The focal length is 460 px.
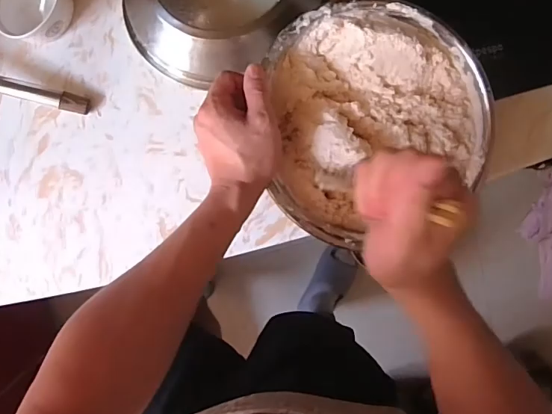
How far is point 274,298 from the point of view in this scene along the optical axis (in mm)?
1253

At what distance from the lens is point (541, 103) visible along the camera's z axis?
20.20 inches

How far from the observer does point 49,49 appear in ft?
1.622

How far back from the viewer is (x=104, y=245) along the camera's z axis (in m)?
0.514

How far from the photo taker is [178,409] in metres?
0.509

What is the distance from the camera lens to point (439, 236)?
25.0cm

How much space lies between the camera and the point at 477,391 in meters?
0.286

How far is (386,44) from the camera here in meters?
0.410
